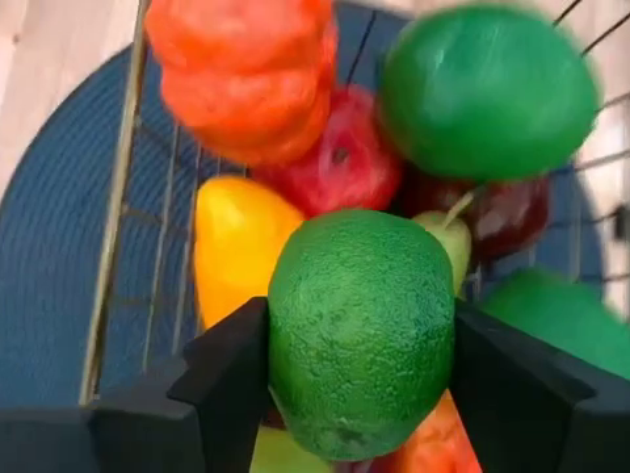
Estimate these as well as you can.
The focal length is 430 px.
1. Give an estimate of the distance between the green lime at (x=364, y=343) and pixel (x=278, y=29). (Unit: centimetres)
9.7 centimetres
2. What distance separates the green lime at (x=364, y=343) from the camera (centimetres)?
8.4 centimetres
3. From the viewpoint of this shot, is pixel (x=420, y=142) under 9 centimetres away? Write 1 for yes and 0 for no.
0
4. Estimate depth: pixel (x=408, y=448). (Unit: centimetres)
19.5 centimetres
5. Which lies at a shorter distance from the camera: pixel (x=108, y=359) or pixel (x=509, y=128)?
Pixel (x=509, y=128)
6. Let me know the depth of pixel (x=319, y=147). (Unit: centimetres)
18.5 centimetres
7. Q: distance between pixel (x=210, y=301) and pixel (x=420, y=142) (centimetres)?
10.8 centimetres
